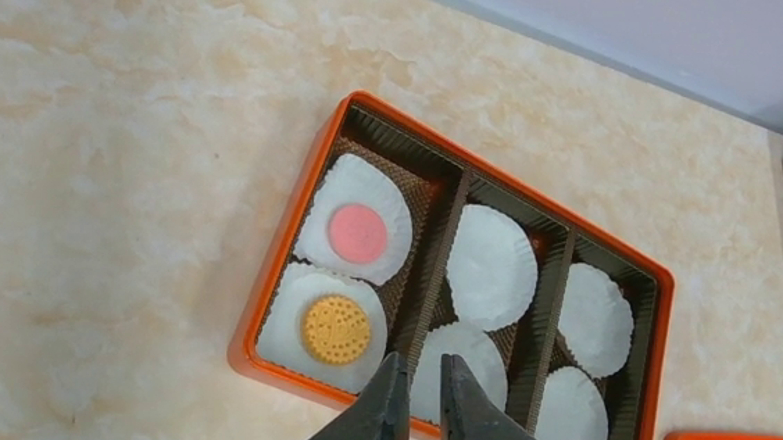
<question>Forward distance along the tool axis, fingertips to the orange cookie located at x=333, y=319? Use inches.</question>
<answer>6.6</answer>
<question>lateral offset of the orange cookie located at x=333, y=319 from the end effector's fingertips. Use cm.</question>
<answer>left: 6.2</answer>
